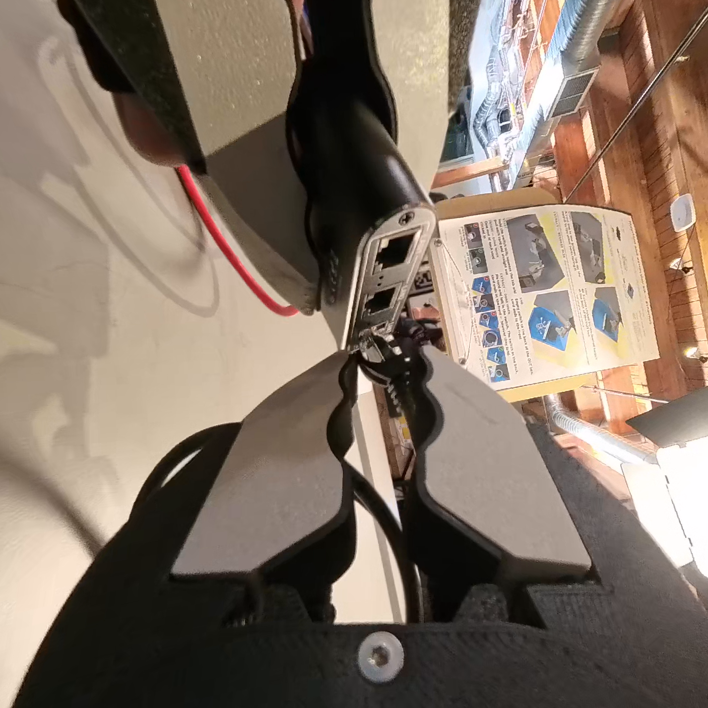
nearest pick (the surface at (x=595, y=291), the surface at (x=416, y=156)): the surface at (x=416, y=156)
the surface at (x=545, y=103) observed depth: 14.1 ft
more remote of the surface at (x=522, y=317) and the surface at (x=646, y=189): the surface at (x=646, y=189)
the surface at (x=642, y=368) distance from viewpoint: 13.5 ft
measured depth of the surface at (x=611, y=439): 14.3 ft
distance the surface at (x=545, y=103) to the surface at (x=522, y=317): 15.9 ft
est. distance the surface at (x=416, y=156) to the surface at (x=642, y=368): 16.8 ft
the surface at (x=646, y=189) / the surface at (x=595, y=291) distance: 15.3 ft
